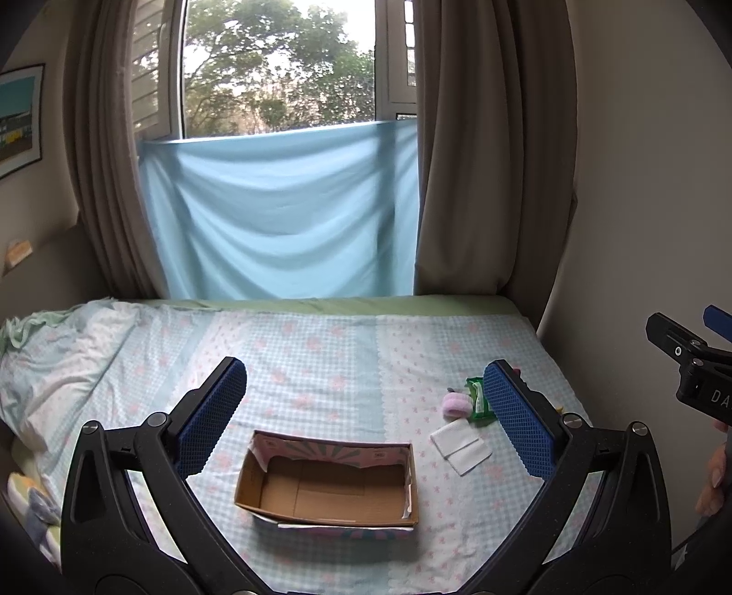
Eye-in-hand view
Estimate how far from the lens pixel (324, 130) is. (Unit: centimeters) 92.6 cm
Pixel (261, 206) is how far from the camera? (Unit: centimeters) 105.7 cm
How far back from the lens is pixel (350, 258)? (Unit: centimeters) 119.2 cm
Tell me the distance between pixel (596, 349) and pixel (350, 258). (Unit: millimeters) 1019 mm
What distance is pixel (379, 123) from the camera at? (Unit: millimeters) 918 mm
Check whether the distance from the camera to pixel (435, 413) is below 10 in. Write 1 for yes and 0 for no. 0
